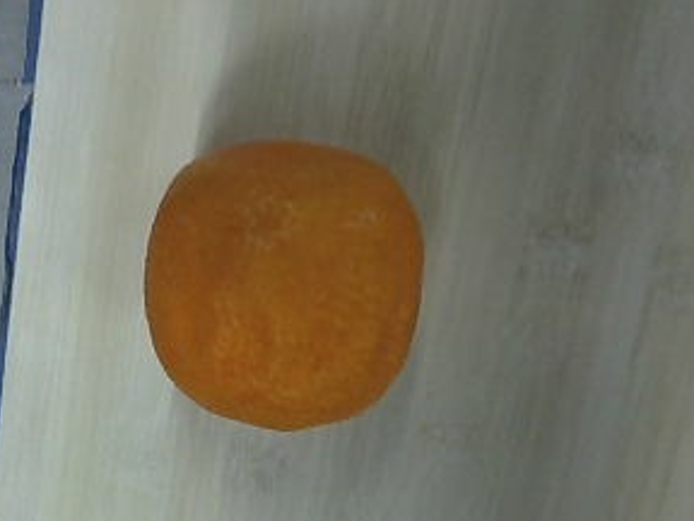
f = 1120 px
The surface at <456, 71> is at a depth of 32.1 cm.
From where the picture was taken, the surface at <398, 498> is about 35.8 cm away.
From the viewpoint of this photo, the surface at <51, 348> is 33.7 cm away.
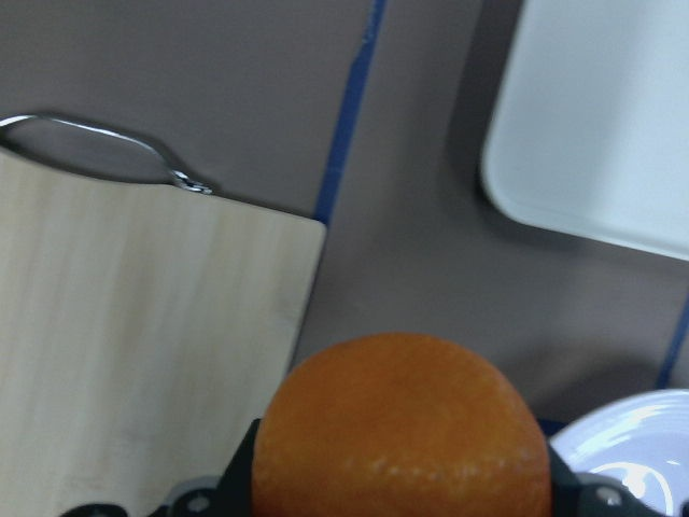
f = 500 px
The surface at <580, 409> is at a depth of 31.1 cm.
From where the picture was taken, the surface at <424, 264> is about 27.9 cm away.
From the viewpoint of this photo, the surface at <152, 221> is 23.9 cm away.
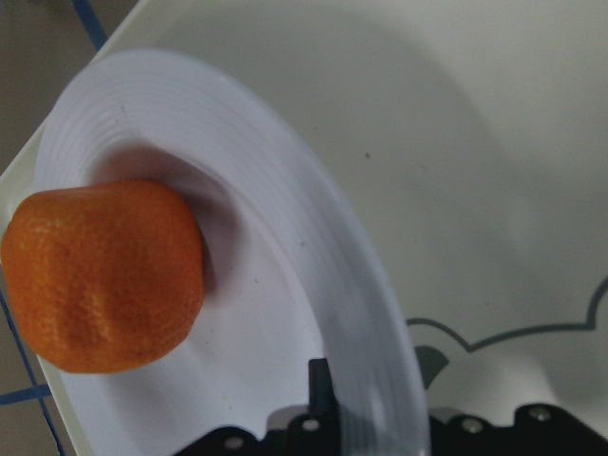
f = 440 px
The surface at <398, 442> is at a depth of 10.6 cm.
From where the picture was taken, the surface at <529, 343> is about 13.5 cm away.
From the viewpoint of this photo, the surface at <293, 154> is 12.2 cm away.
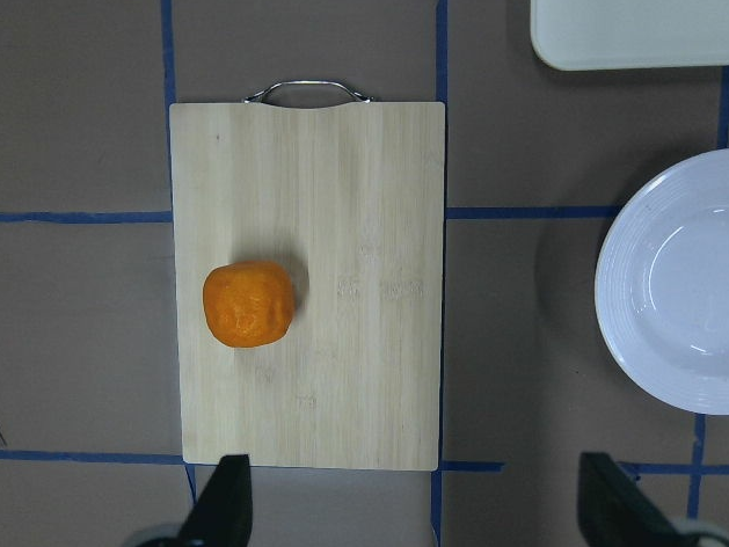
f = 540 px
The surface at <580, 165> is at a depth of 46.9 cm.
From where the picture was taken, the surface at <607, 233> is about 44.5 cm away.
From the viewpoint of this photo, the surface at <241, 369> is 49.7 cm away.
